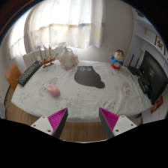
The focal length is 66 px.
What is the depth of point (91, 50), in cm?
82.2
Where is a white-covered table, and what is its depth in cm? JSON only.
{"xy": [90, 97], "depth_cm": 41.7}
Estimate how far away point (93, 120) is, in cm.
34.1
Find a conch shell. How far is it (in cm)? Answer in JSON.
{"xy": [69, 57], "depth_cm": 52.0}
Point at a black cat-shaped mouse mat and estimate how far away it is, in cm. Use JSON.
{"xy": [88, 76], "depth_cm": 54.8}
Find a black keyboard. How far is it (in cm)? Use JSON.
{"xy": [30, 73], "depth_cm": 45.2}
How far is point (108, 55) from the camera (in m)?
0.864
